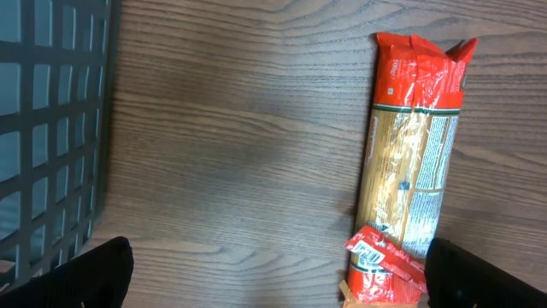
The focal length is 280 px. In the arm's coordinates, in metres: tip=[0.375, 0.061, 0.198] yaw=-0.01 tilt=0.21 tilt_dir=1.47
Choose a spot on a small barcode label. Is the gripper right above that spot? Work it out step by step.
Small barcode label: at (367, 252)
Spot straight below the gripper: (270, 139)
Error right in the image ≈ 0.107 m
Error up in the image ≈ -0.119 m
Image right, in the arm's axes = (cos(yaw), sin(yaw)) = (cos(-0.01), sin(-0.01)) = (1.000, -0.010)
Image up, in the arm's axes = (-sin(yaw), cos(yaw)) = (0.010, 1.000)
Move = error right · image right + error up · image up = 0.107 · (1.000, -0.010) + (-0.119) · (0.010, 1.000) = (0.106, -0.120) m
Target = tip + move = (0.375, 0.061) + (0.106, -0.120) = (0.481, -0.059) m
Length of the move = √(0.106² + (-0.120)²) = 0.160 m
Lined up (within 0.02 m)? 0.160 ≥ 0.02, so no
